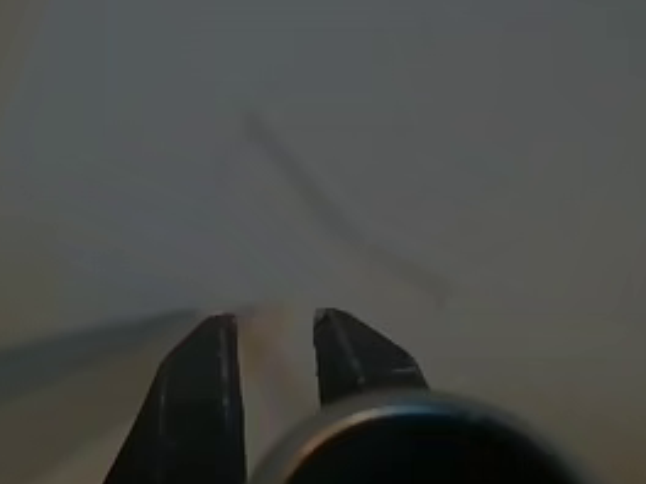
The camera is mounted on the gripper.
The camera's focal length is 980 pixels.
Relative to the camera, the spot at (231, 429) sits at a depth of 8.5 cm.
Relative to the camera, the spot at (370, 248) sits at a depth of 12.6 cm.
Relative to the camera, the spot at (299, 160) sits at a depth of 11.0 cm.
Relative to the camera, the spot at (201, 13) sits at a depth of 8.9 cm.
